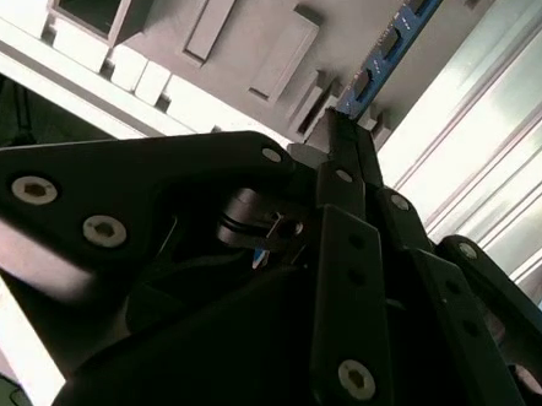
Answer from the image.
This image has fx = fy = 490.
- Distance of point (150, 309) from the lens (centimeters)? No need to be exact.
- 8 centimeters
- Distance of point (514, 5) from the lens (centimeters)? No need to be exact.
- 25 centimeters
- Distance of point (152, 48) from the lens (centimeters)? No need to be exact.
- 29 centimeters
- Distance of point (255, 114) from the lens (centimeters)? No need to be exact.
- 30 centimeters
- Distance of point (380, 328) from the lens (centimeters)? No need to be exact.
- 8 centimeters
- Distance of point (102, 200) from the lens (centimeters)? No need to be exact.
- 8 centimeters
